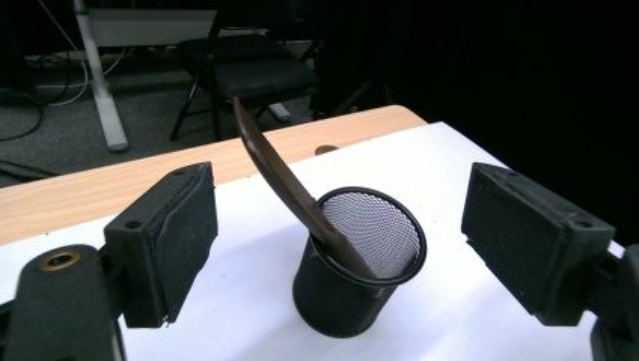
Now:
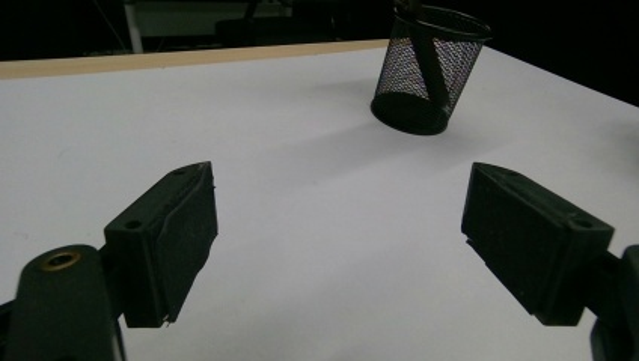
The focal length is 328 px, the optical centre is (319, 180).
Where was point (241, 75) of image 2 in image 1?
hidden
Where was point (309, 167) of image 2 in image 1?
out of view
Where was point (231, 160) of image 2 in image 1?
out of view
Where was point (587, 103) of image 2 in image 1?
hidden
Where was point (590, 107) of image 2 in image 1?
hidden
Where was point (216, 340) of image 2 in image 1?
out of view
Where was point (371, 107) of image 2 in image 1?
[293, 287]
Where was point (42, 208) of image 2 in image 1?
out of view
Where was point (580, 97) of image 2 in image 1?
hidden
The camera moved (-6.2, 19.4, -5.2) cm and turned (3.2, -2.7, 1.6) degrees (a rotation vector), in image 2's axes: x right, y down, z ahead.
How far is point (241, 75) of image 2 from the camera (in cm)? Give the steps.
Same point in image 1: hidden, so can't triangulate
Depth ≈ 36.8 cm
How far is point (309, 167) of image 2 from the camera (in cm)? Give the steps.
Same point in image 1: out of view, so can't triangulate
Depth ≈ 25.8 cm
